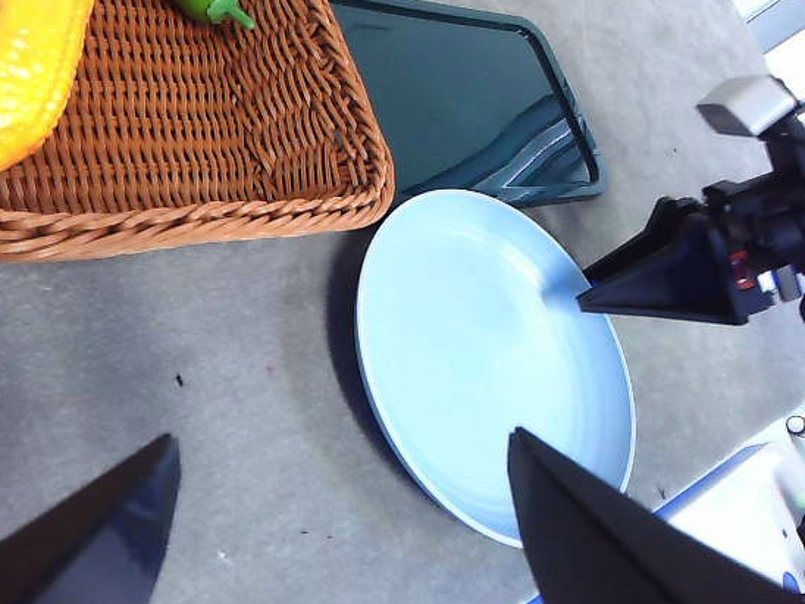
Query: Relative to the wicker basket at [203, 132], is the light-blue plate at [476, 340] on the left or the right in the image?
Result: right
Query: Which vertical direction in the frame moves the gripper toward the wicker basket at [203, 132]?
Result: up
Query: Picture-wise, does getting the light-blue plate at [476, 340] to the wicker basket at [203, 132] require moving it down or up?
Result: up
